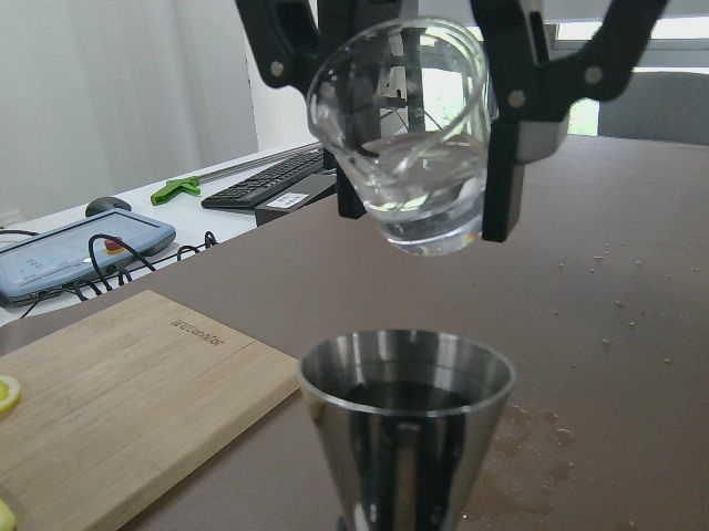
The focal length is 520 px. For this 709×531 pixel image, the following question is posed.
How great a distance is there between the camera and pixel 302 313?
0.533 meters

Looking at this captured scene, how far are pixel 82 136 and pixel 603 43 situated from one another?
269.8cm

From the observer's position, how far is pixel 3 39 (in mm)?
2077

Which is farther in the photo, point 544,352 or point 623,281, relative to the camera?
point 623,281

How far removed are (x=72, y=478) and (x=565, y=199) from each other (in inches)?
29.14

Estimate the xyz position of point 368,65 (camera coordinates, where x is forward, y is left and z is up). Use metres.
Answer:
(0.138, -0.004, 0.054)

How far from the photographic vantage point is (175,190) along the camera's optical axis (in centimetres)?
125.6

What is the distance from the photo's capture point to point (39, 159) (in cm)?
227.9

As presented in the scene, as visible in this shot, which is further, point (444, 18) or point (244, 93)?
point (244, 93)

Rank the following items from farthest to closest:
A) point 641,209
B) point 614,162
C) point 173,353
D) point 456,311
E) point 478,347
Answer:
point 614,162
point 641,209
point 456,311
point 173,353
point 478,347

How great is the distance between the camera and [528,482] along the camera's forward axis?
330 millimetres

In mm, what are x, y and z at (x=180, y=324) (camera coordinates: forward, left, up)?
(493, 167, -54)

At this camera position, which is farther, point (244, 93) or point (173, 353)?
point (244, 93)

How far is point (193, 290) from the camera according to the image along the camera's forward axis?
590 millimetres

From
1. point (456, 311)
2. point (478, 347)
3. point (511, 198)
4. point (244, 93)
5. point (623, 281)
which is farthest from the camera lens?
point (244, 93)

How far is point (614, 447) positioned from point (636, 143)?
94.5cm

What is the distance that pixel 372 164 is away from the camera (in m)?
0.142

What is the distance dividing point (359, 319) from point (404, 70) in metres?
0.395

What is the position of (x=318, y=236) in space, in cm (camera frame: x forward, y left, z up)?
(71.9, 5.1, 4.5)

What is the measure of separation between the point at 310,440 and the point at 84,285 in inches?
22.86

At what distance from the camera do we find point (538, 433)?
0.369 metres

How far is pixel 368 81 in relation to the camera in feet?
0.456

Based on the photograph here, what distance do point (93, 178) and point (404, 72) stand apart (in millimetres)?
2702
